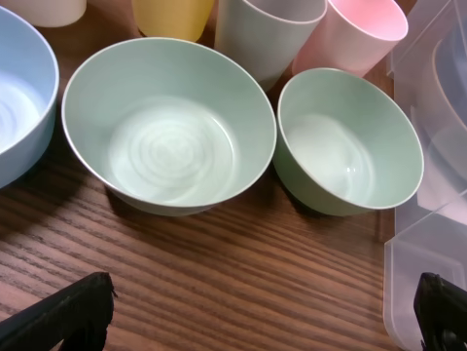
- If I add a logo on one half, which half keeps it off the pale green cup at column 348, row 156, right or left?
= left
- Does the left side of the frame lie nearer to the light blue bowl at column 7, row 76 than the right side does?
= yes
